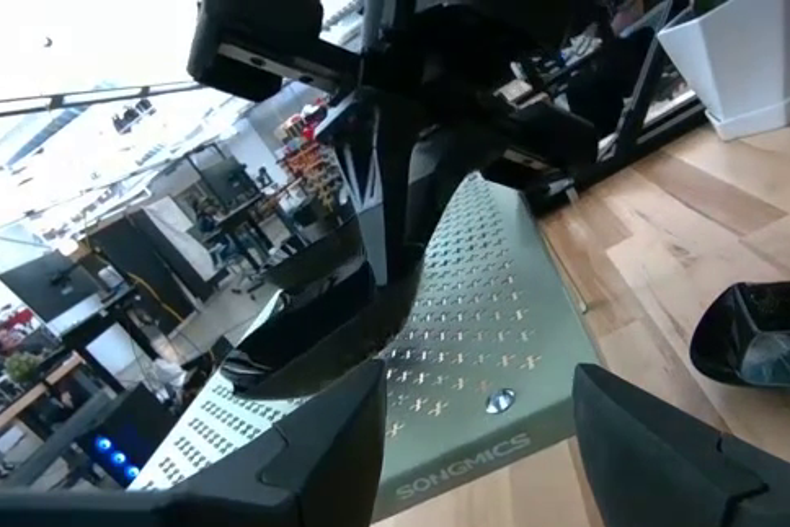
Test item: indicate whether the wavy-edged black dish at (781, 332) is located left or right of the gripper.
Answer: right
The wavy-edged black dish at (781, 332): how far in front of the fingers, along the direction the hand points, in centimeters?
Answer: 17.9
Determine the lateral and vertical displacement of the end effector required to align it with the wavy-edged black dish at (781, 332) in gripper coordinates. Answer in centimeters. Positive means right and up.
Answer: (18.3, -6.6)
